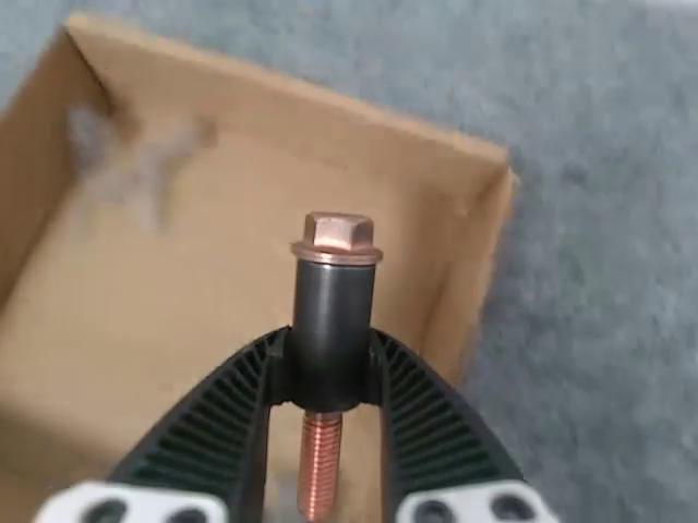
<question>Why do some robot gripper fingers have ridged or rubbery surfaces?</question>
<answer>Ridges or rubber add friction, which helps keep objects from slipping.</answer>
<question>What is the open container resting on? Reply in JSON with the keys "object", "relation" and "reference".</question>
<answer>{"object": "cardboard box", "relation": "on", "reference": "grey carpet-like surface"}</answer>
<question>Let me know the depth of the dark sleeve at (333, 311). Give it in m. Answer in JSON.</question>
<answer>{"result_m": 0.113}</answer>
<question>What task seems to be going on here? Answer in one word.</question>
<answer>Grasping</answer>
<question>Depth reading at pixel (140, 161)? Give it in m. Answer in JSON.</question>
<answer>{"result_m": 0.213}</answer>
<question>How far off is the copper bolt at (336, 233) from whoever took this picture? Give it in m. Answer in JSON.</question>
<answer>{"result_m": 0.116}</answer>
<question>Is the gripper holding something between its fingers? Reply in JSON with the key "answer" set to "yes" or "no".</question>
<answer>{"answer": "yes"}</answer>
<question>how far is it the copper bolt at (336, 233) to the dark sleeve at (333, 311)
Give it in m. Answer in JSON.</question>
<answer>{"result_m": 0.018}</answer>
